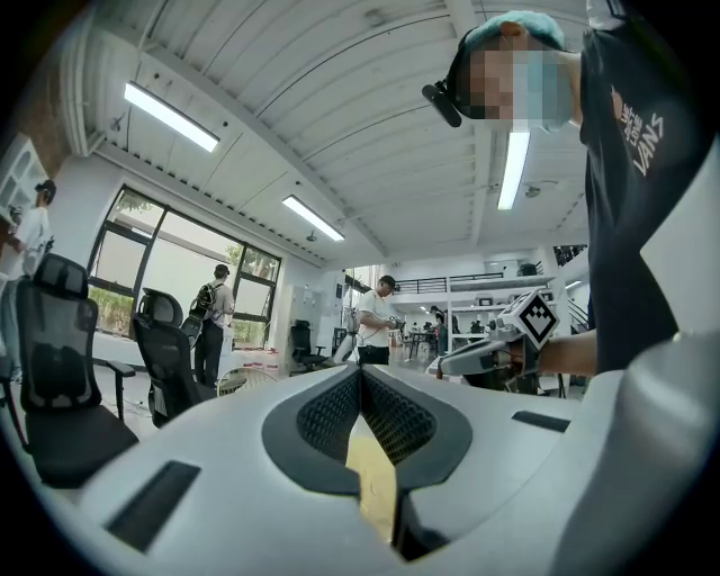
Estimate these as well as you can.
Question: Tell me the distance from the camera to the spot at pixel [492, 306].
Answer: ~2.7 m

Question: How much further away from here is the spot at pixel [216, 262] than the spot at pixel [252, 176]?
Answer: ~0.8 m

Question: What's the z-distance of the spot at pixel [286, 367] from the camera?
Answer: ~3.1 m

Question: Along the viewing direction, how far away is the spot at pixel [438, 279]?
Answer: ~4.8 m

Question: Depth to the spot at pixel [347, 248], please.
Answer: ~4.3 m

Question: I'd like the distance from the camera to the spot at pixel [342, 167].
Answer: ~2.0 m

